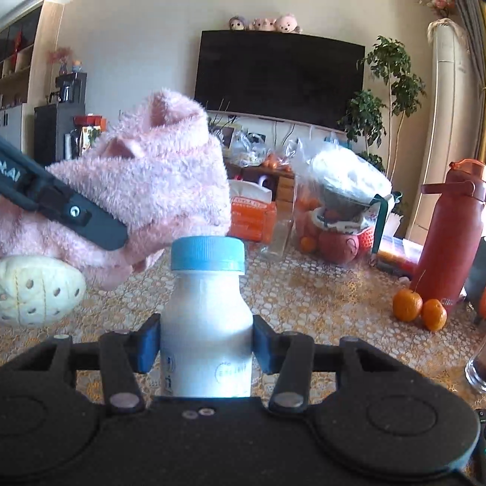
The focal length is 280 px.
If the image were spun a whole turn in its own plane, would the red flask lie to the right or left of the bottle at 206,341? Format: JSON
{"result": "right"}

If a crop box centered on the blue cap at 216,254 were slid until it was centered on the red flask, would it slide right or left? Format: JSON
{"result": "right"}

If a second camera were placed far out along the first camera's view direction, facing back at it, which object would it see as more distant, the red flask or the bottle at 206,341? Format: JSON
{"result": "the bottle"}

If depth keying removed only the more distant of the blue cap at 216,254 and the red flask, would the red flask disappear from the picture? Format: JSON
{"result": "yes"}

